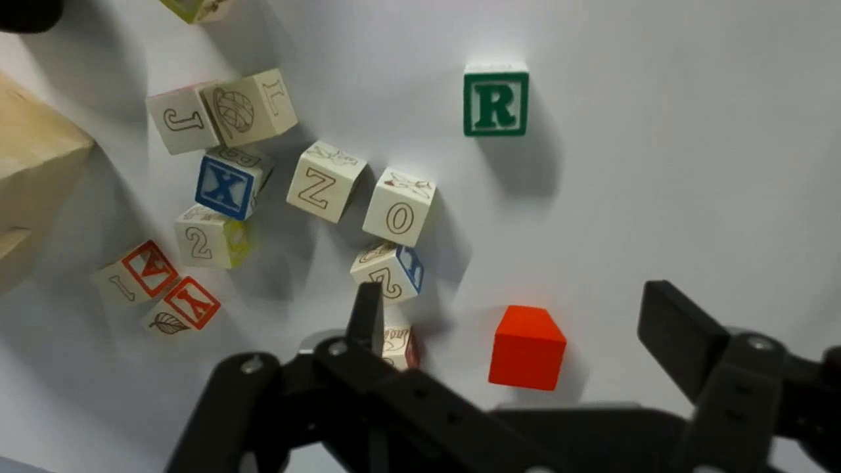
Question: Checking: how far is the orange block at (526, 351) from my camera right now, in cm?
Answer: Somewhere near 27.9 centimetres.

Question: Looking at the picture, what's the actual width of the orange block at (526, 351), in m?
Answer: Maybe 0.040 metres.

